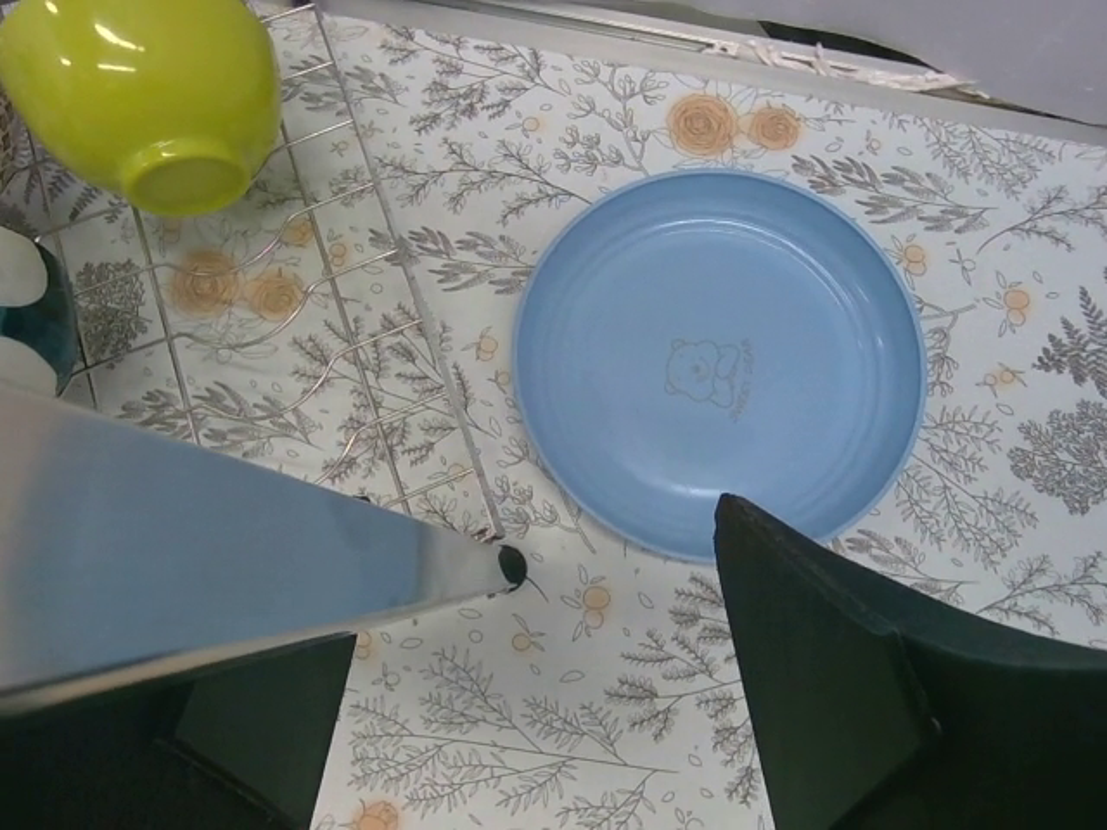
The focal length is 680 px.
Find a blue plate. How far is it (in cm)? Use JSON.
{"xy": [720, 355], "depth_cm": 35.0}
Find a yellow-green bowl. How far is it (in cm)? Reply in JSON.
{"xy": [147, 95], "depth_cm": 26.2}
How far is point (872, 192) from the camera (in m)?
0.371
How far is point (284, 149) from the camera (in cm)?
38.5
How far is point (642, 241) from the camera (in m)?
0.357
